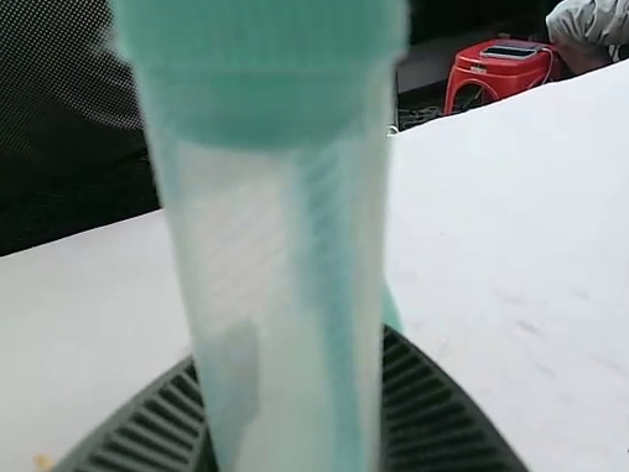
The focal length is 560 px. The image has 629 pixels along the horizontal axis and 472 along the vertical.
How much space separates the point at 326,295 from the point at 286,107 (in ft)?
0.143

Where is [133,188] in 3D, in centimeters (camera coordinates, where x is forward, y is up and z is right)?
(76.1, 6.5, -25.0)

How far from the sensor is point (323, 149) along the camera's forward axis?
11.5cm

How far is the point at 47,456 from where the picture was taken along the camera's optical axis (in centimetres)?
26.9

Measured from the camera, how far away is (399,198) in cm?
44.5

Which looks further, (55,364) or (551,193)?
(551,193)

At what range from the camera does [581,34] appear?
173.6 centimetres

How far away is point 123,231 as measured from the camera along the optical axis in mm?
452

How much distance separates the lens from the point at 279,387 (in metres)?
0.134

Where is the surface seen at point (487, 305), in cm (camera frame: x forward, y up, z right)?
(32.9, -4.0, 10.0)

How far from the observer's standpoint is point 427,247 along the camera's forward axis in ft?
1.263

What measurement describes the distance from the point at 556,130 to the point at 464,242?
20.8 cm

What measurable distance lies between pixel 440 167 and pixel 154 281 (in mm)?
256

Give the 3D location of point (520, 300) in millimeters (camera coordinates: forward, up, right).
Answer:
(329, -37, 119)

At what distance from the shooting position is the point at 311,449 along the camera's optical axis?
0.472 ft

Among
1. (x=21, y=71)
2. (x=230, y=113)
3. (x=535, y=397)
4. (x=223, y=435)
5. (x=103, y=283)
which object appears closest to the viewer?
(x=230, y=113)

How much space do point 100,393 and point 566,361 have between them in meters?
0.244

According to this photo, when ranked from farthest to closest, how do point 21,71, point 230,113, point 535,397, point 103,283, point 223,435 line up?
point 21,71 > point 103,283 > point 535,397 > point 223,435 > point 230,113

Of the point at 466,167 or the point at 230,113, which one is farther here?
the point at 466,167

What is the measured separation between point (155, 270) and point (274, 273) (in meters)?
0.295

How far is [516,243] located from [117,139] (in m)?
0.537

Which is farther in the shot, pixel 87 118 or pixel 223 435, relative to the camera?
pixel 87 118

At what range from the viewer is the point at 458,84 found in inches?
80.86
